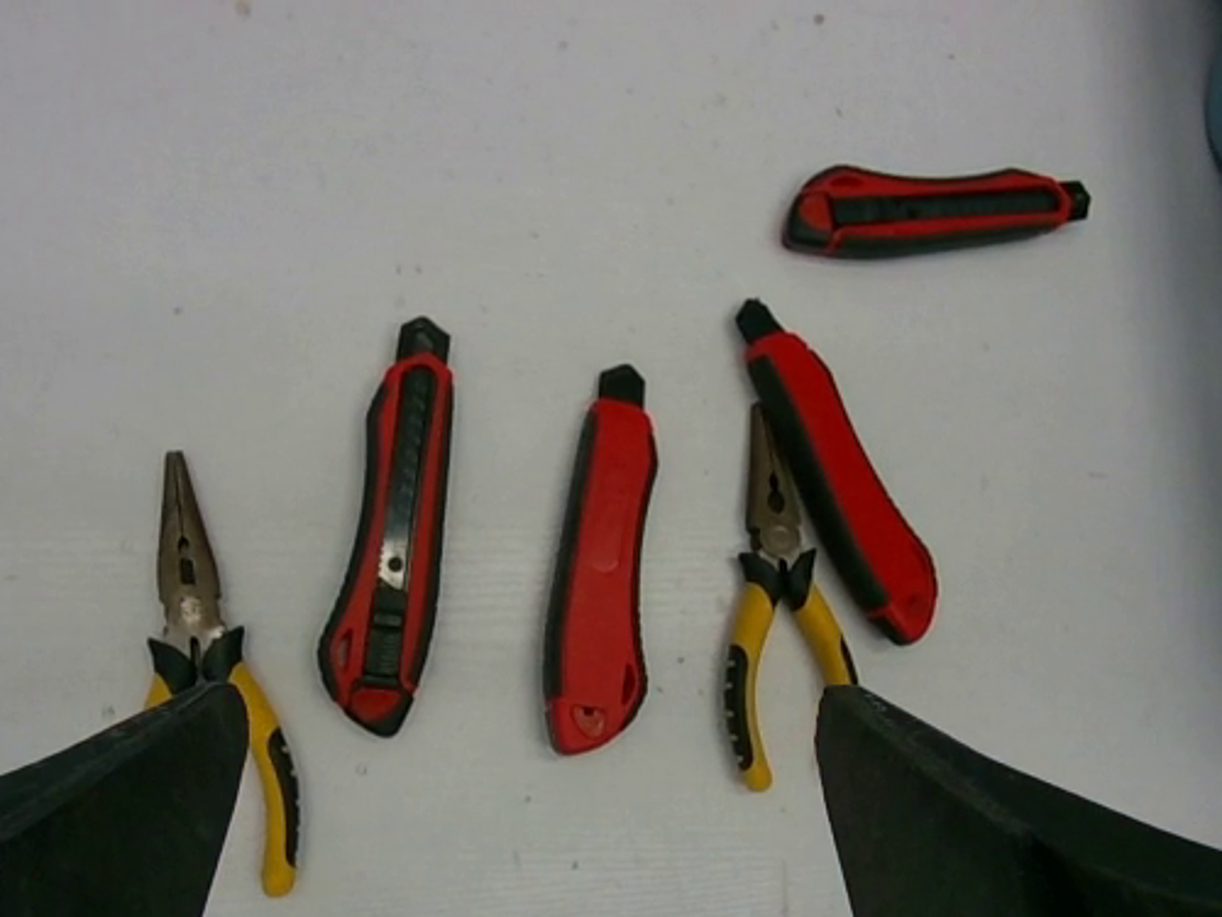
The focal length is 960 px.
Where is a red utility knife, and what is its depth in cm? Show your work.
Pixel: (595, 661)
Edges: (591, 748), (608, 369)
Size in the image = √((608 - 591)² + (748 - 369)²) = 379 px
Real size ≈ 15.3 cm
Distance = focal length · real size / size in the image = 960 · 15.3 / 379 = 38.8 cm
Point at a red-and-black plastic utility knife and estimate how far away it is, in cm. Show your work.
Pixel: (377, 634)
Edges: (358, 722), (441, 327)
Size in the image = √((441 - 358)² + (722 - 327)²) = 404 px
Real size ≈ 15.3 cm
Distance = focal length · real size / size in the image = 960 · 15.3 / 404 = 36.4 cm
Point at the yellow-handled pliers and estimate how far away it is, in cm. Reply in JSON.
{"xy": [199, 649], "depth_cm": 33.9}
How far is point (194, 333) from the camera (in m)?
0.360
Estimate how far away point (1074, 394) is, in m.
0.450
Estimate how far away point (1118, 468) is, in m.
0.451
